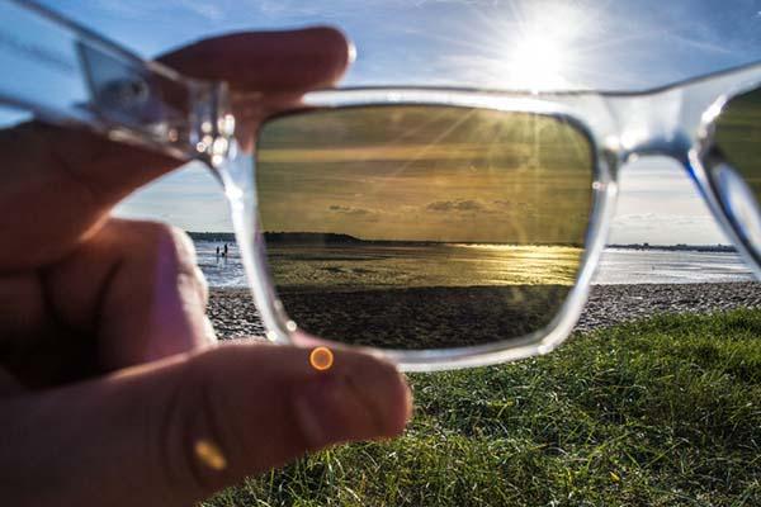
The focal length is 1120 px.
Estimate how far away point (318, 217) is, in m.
0.191
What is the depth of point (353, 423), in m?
0.155
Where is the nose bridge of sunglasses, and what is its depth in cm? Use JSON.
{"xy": [652, 126], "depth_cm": 18.7}
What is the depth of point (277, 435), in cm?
15.5
